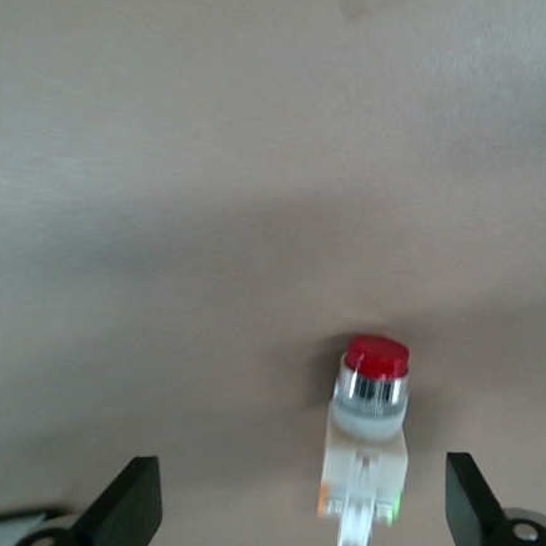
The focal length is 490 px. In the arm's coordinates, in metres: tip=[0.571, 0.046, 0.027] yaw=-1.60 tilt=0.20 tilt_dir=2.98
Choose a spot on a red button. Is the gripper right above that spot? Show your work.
Red button: at (367, 446)
Going straight down, the gripper lands at: (314, 403)
Offset right in the image ≈ 0.021 m
Offset up in the image ≈ -0.003 m
Image right, in the arm's axes = (cos(yaw), sin(yaw)) = (cos(-1.60), sin(-1.60)) = (-0.029, -1.000)
Image up, in the arm's axes = (-sin(yaw), cos(yaw)) = (1.000, -0.029)
Move = offset right × image right + offset up × image up = 0.021 × (-0.029, -1.000) + (-0.003) × (1.000, -0.029) = (-0.004, -0.021) m
Goal = tip + move = (0.571, 0.046) + (-0.004, -0.021) = (0.567, 0.025) m
Distance to move = √((-0.004)² + (-0.021)²) = 0.021 m
Lined up (within 0.02 m)? 0.021 ≥ 0.02, so no
